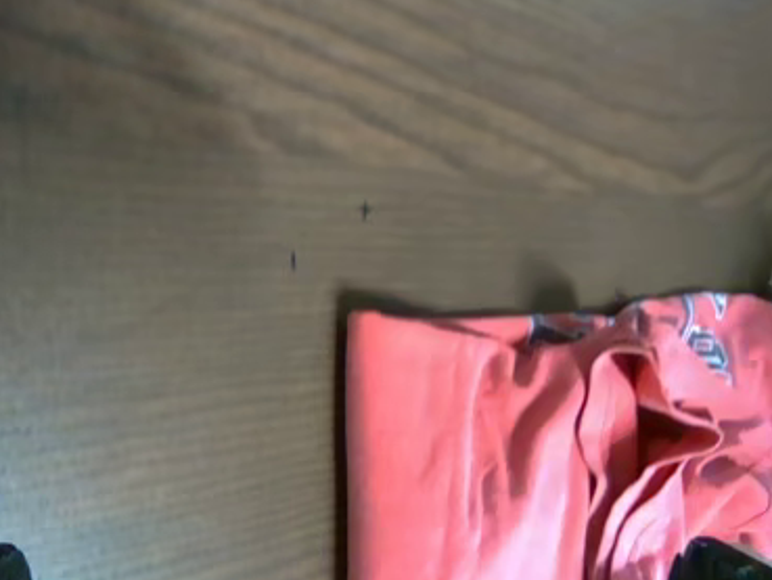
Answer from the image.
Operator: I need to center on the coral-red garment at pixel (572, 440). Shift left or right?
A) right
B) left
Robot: A
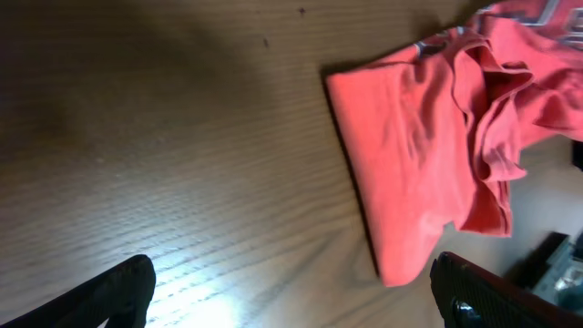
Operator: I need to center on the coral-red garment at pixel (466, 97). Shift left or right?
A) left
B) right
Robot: B
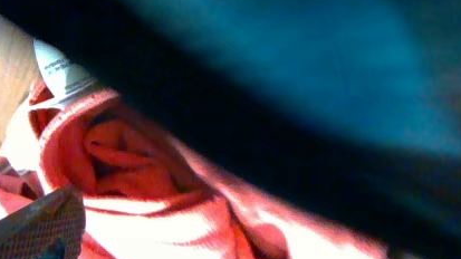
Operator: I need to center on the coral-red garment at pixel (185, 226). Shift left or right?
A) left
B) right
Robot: A
